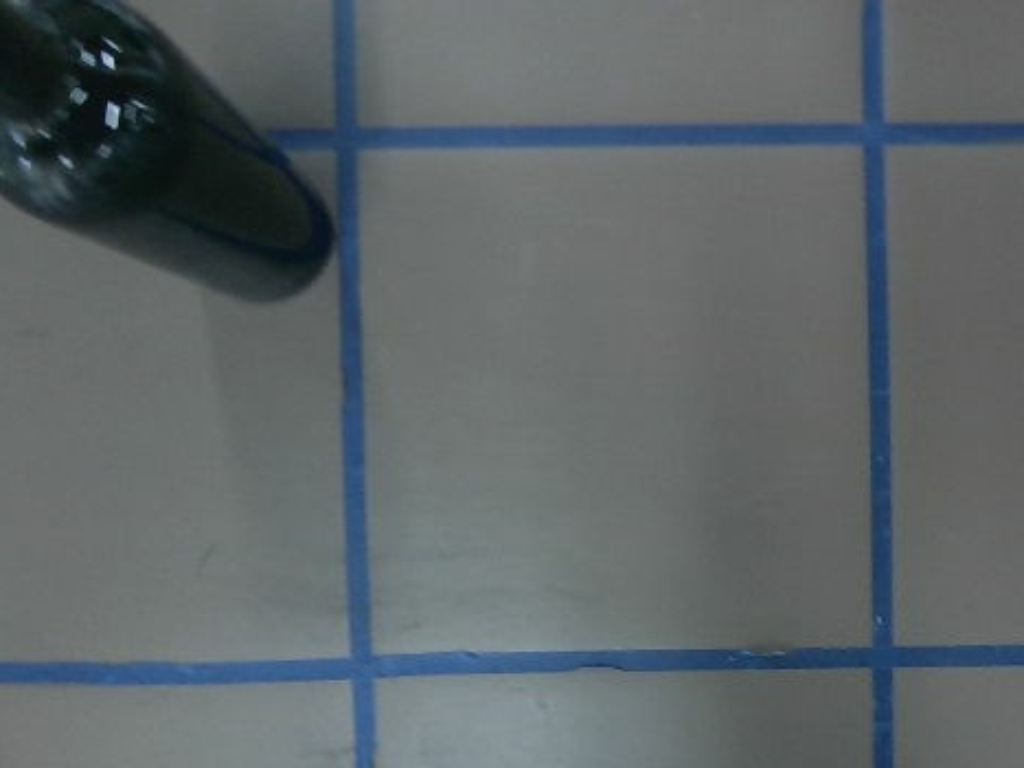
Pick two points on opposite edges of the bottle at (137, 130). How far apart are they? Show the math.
Real span ≈ 6.8 cm
Opposite edges: (49, 220), (197, 70)
Span in pixels = √((197 − 49)² + (220 − 70)²) = 211 px
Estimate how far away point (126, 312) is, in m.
0.47
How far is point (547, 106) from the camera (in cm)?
46.5
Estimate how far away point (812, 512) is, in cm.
47.1
